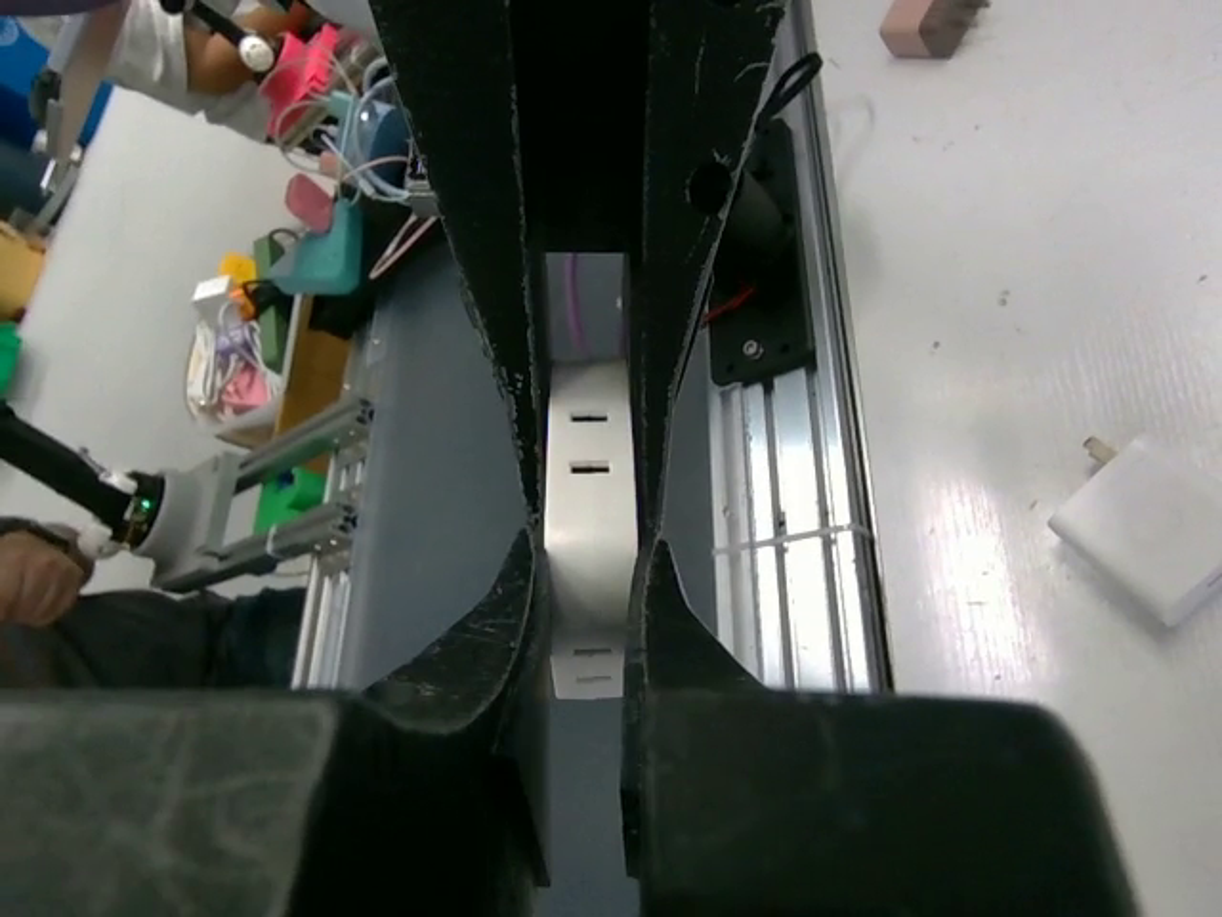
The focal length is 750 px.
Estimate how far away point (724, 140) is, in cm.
12.7
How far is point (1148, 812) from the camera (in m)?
0.290
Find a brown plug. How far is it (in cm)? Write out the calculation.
Location: (919, 27)
Edges: (881, 29), (967, 29)
Size in the image = 967 - 881 = 86 px
True size ~ 5.1 cm
Distance from the camera = focal length * true size / size in the image = 750 * 5.1 / 86 = 44.5 cm
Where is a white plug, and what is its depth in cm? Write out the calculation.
Location: (1142, 520)
Edges: (1113, 580), (1185, 460)
Size in the image = sqrt((1185 - 1113)**2 + (580 - 460)**2) = 140 px
True size ~ 5.5 cm
Distance from the camera = focal length * true size / size in the image = 750 * 5.5 / 140 = 29.5 cm
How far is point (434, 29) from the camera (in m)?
0.113
